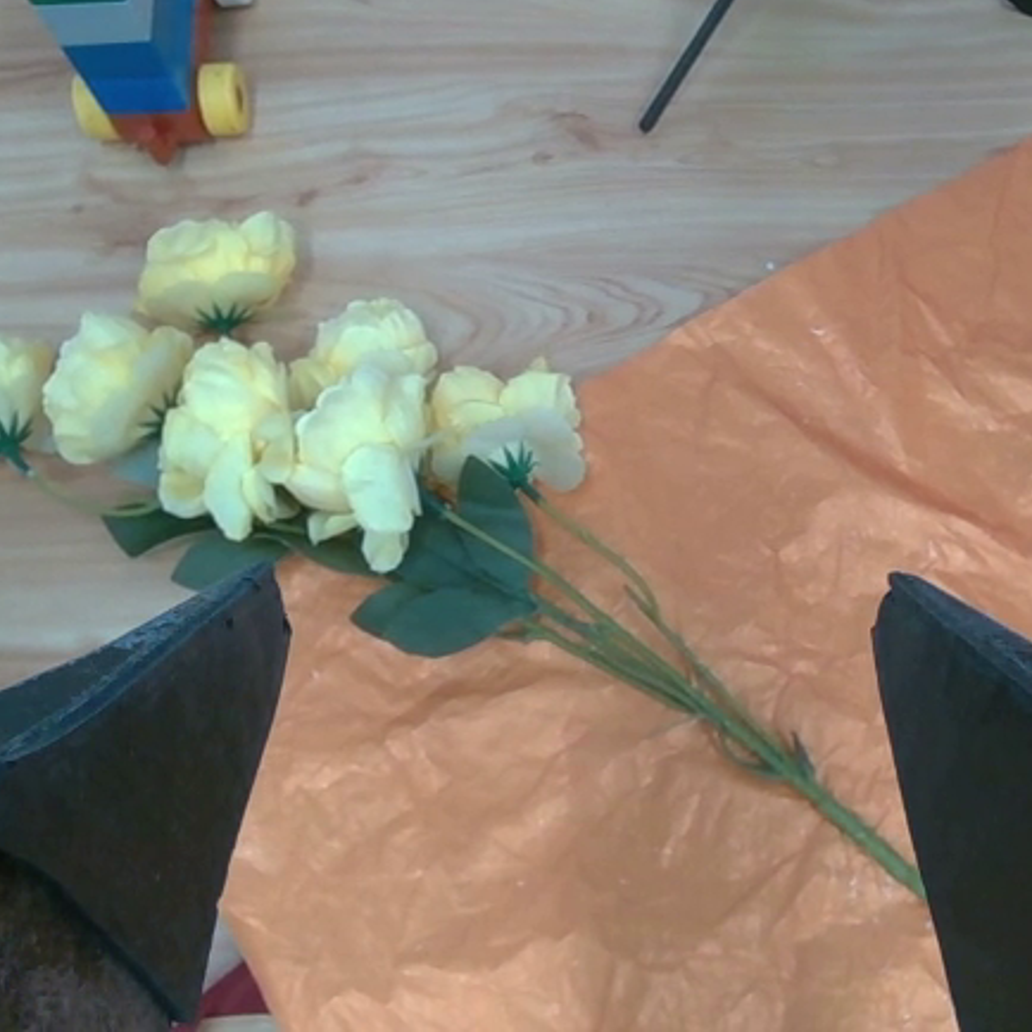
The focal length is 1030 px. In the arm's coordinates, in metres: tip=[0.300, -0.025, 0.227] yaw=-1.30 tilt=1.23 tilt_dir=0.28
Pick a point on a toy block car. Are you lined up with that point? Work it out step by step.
Toy block car: pixel (129, 8)
Going straight down, the gripper lands at: (584, 730)
Error right in the image ≈ -0.154 m
Error up in the image ≈ 0.222 m
Image right, in the arm's axes = (cos(yaw), sin(yaw)) = (cos(-1.30), sin(-1.30)) = (0.267, -0.964)
Image up, in the arm's axes = (-sin(yaw), cos(yaw)) = (0.964, 0.267)
Move = error right * image right + error up * image up = -0.154 * (0.267, -0.964) + 0.222 * (0.964, 0.267) = (0.173, 0.208) m
Target = tip + move = (0.300, -0.025) + (0.173, 0.208) = (0.473, 0.183) m
Distance to move = sqrt(0.173^2 + 0.208^2) = 0.271 m
Lined up (within 0.02 m)? 0.271 >= 0.02, so no
